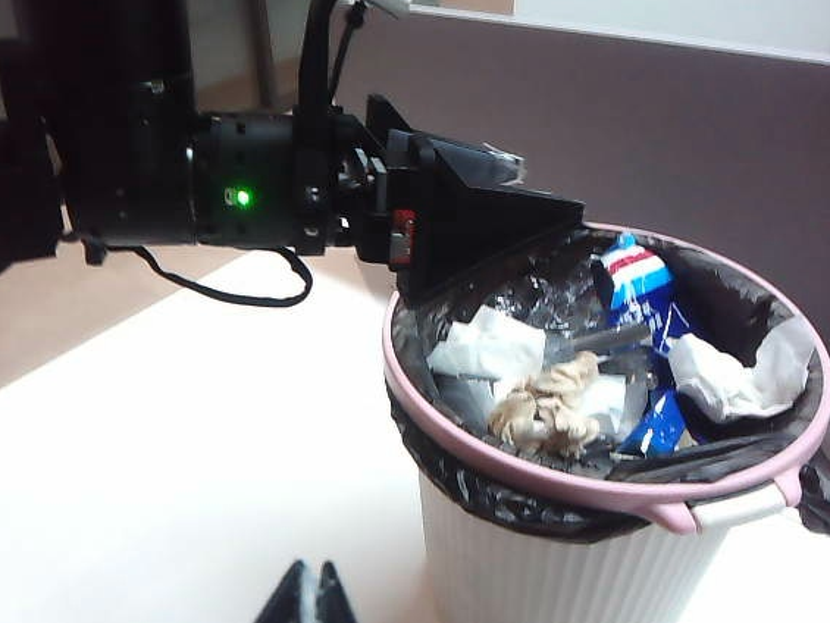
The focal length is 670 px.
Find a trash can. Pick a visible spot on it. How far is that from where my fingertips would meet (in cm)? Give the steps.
Where the fingertips would meet: at (308, 573), depth ≈ 9.6 cm
Trash can: at (592, 595), depth ≈ 37.2 cm
Ahead = object depth − fingertip depth = 37.2 − 9.6 = 27.6 cm
Right of the fingertips ≈ 13.2 cm
Down from the fingertips ≈ 11.9 cm
Total distance = √(ahead² + right² + down²) = √(27.6² + 13.2² + 11.9²) = 32.8 cm
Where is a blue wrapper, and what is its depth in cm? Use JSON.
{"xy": [654, 440], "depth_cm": 33.7}
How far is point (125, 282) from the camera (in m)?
2.377
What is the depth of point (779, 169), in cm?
58.3
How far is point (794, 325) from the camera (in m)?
0.352
